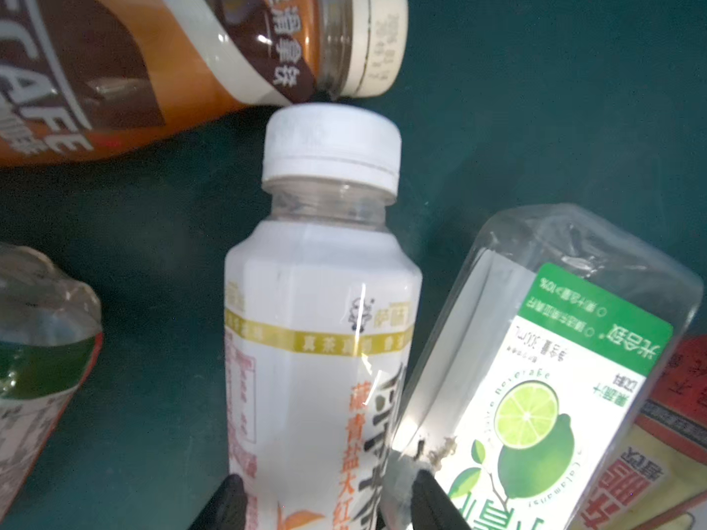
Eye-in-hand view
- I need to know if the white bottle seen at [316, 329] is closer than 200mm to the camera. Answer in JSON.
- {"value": true}
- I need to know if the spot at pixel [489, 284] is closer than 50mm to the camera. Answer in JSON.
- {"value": false}
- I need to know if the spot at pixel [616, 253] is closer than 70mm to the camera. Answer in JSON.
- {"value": false}
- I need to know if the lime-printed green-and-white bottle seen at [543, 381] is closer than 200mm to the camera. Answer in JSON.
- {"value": true}
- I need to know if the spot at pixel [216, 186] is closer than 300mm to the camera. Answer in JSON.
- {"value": true}
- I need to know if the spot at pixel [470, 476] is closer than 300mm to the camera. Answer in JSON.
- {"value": true}
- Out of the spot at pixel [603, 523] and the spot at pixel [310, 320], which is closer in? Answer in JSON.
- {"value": "spot at pixel [310, 320]"}
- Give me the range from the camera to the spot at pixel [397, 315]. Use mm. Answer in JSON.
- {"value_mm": 84}
